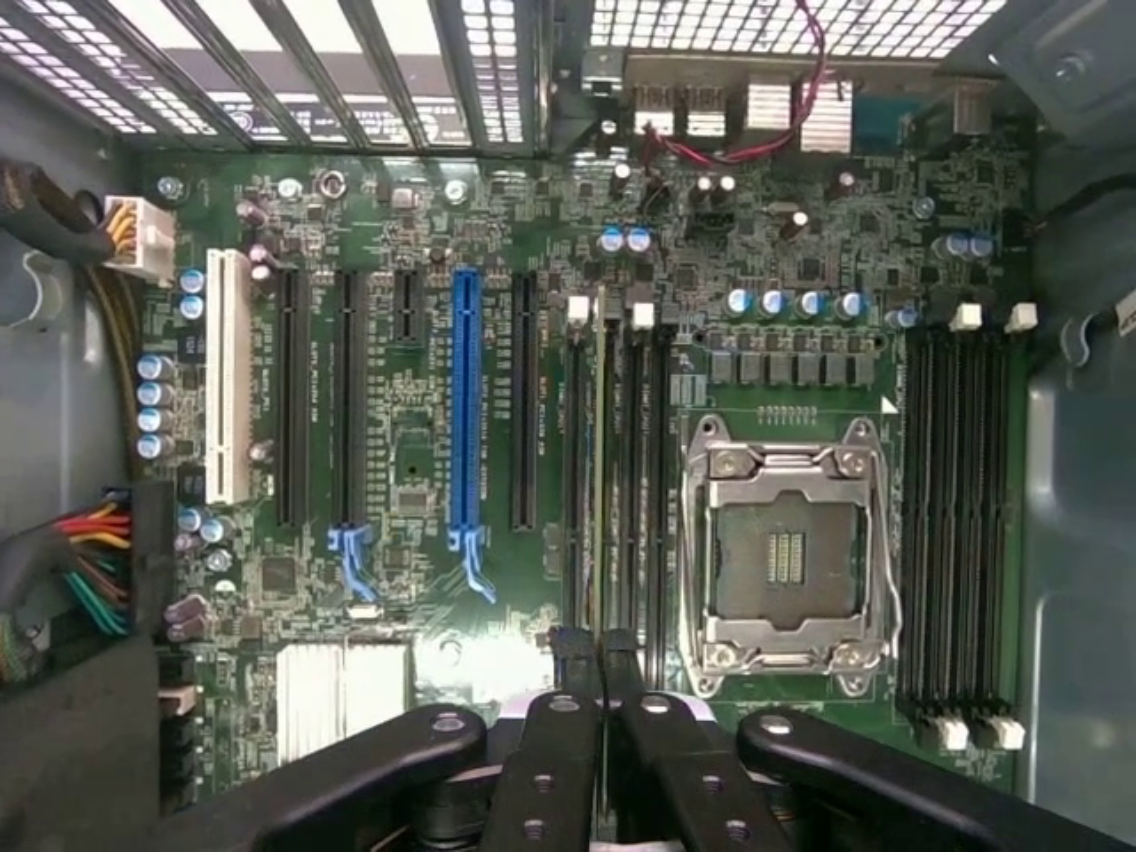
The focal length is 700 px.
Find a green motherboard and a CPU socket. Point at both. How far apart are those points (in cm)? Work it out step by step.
Green motherboard: pixel (657, 311), depth ≈ 23.8 cm
CPU socket: pixel (787, 584), depth ≈ 25.4 cm
Offset across the image ≈ 10.9 cm
Depth offset = 25.4 - 23.8 = 1.6 cm
Distance = sqrt(offset across the image^2 + depth offset^2) = sqrt(10.9^2 + 1.6^2) = 11.0 cm
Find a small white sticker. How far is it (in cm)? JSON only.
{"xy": [1126, 309], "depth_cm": 21.7}
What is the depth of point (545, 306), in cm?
25.1
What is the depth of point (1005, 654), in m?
0.259
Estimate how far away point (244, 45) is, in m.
0.178
